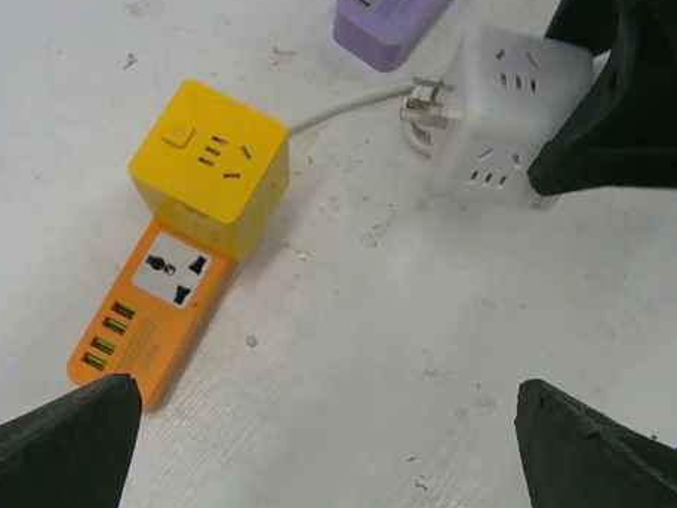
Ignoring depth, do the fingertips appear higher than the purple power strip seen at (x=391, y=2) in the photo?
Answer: no
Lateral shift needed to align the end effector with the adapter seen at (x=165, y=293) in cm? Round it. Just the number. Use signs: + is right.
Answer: -10
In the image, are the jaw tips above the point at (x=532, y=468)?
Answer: yes
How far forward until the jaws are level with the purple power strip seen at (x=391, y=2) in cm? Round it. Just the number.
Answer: 32
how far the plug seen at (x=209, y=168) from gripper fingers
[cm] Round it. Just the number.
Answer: 19
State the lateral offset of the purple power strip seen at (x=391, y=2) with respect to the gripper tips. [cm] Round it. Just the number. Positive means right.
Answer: +3
